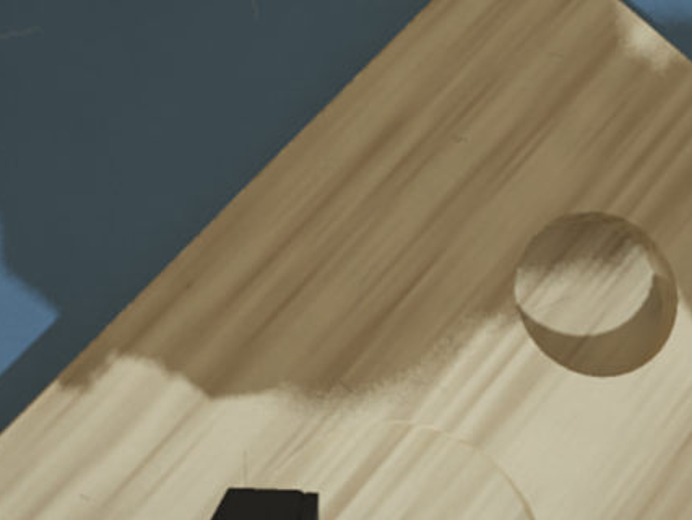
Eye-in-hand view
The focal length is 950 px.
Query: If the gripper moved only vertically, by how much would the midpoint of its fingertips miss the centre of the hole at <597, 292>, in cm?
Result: 4.0
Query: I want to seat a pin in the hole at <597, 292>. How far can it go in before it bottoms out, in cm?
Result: 0.6
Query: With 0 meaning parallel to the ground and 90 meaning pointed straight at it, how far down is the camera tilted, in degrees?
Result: 75
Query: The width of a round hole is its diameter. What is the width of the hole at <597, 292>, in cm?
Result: 2.7
